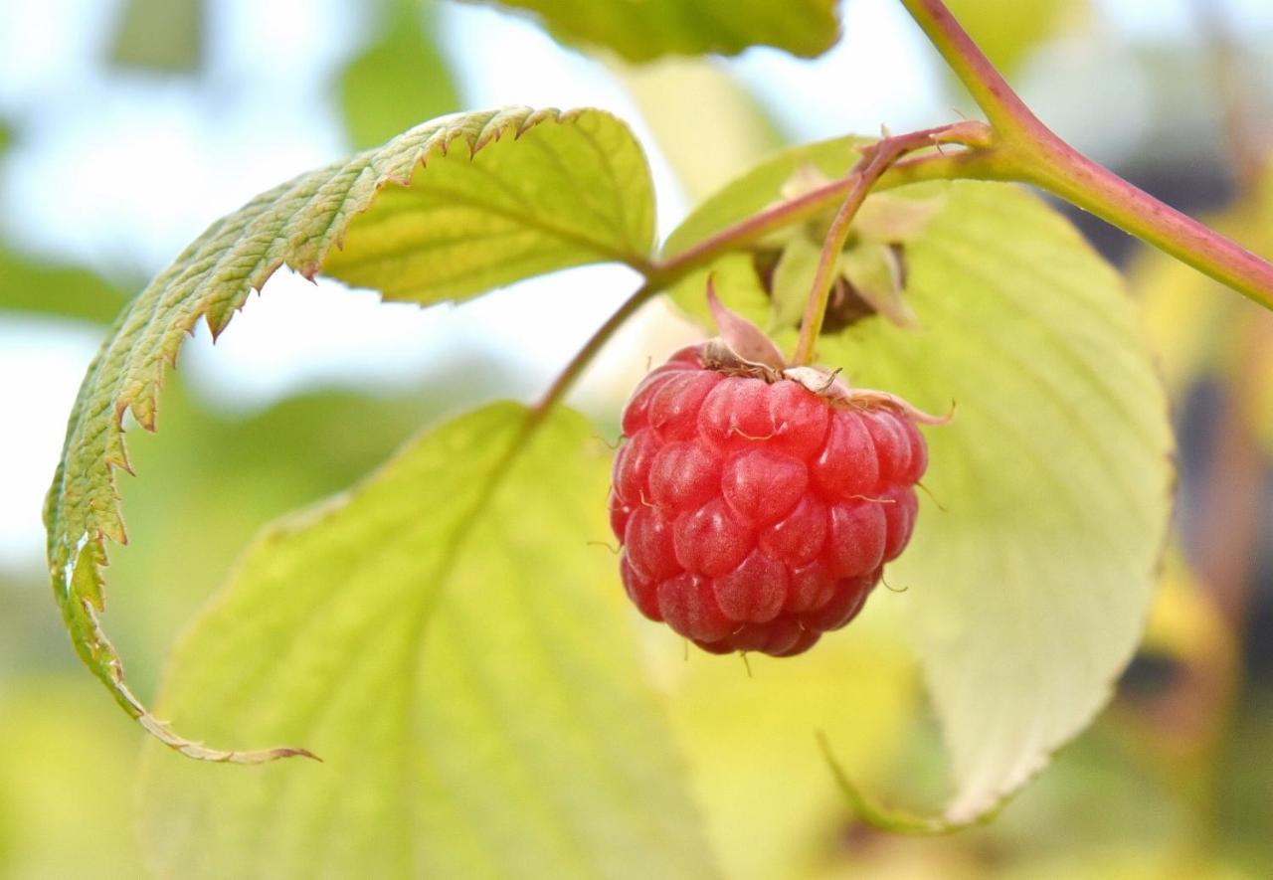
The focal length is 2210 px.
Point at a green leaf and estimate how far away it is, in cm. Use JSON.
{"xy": [1003, 466], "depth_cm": 15.3}
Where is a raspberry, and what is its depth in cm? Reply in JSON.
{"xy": [760, 498], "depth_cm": 12.5}
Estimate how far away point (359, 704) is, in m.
0.156
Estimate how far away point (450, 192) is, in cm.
13.7
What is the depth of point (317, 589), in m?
0.156
